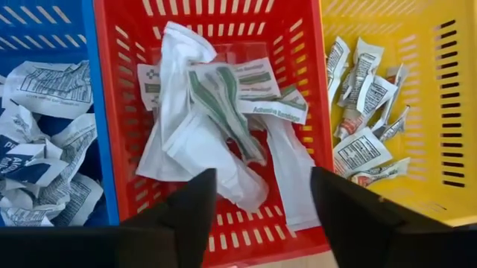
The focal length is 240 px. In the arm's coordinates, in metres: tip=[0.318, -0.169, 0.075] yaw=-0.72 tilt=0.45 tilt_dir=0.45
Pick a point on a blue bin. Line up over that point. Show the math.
Blue bin: at (47, 26)
Spot straight below the gripper: (243, 168)
Offset right in the image ≈ -0.112 m
Offset up in the image ≈ 0.079 m
Image right, in the arm's axes = (cos(yaw), sin(yaw)) = (cos(-0.72), sin(-0.72)) = (0.752, -0.659)
Image up, in the arm's axes = (-sin(yaw), cos(yaw)) = (0.659, 0.752)
Move = offset right * image right + offset up * image up = -0.112 * (0.752, -0.659) + 0.079 * (0.659, 0.752) = (-0.032, 0.133) m
Target = tip + move = (0.318, -0.169) + (-0.032, 0.133) = (0.286, -0.036) m
Length of the move = sqrt((-0.032)^2 + 0.133^2) = 0.137 m
Lined up already (within 0.02 m)? 0.137 >= 0.02, so no
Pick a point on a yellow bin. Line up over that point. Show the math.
Yellow bin: at (425, 29)
Spot straight below the gripper: (243, 168)
Offset right in the image ≈ 0.133 m
Offset up in the image ≈ 0.100 m
Image right, in the arm's axes = (cos(yaw), sin(yaw)) = (cos(-0.72), sin(-0.72)) = (0.752, -0.659)
Image up, in the arm's axes = (-sin(yaw), cos(yaw)) = (0.659, 0.752)
Move = offset right * image right + offset up * image up = 0.133 * (0.752, -0.659) + 0.100 * (0.659, 0.752) = (0.166, -0.012) m
Target = tip + move = (0.318, -0.169) + (0.166, -0.012) = (0.484, -0.181) m
Length of the move = sqrt(0.166^2 + (-0.012)^2) = 0.166 m
Lined up already (within 0.02 m)? 0.166 >= 0.02, so no
